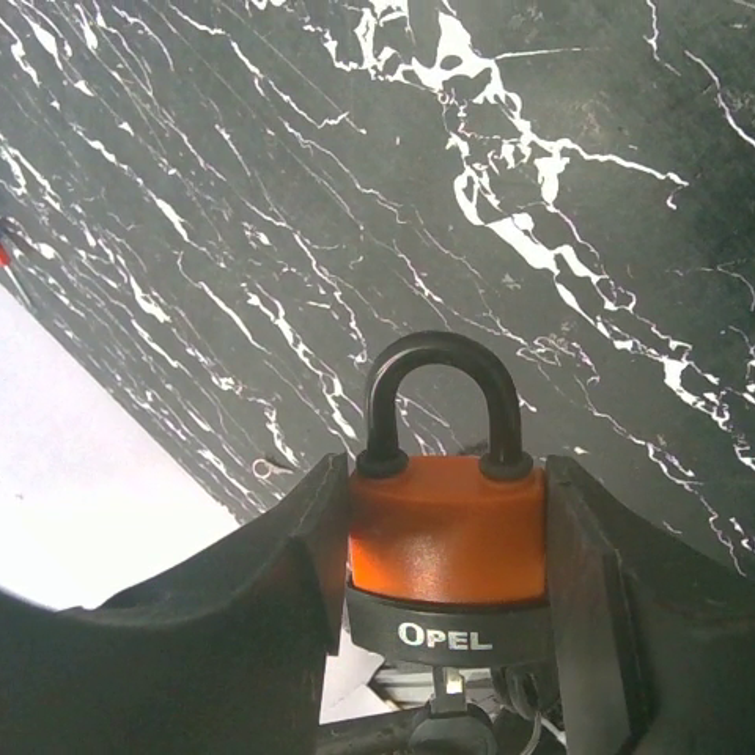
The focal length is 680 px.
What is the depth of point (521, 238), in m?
0.256
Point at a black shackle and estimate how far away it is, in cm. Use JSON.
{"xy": [431, 346], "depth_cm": 13.9}
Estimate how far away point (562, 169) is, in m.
0.228
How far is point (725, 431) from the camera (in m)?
0.254
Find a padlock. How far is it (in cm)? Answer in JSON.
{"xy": [445, 590], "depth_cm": 14.1}
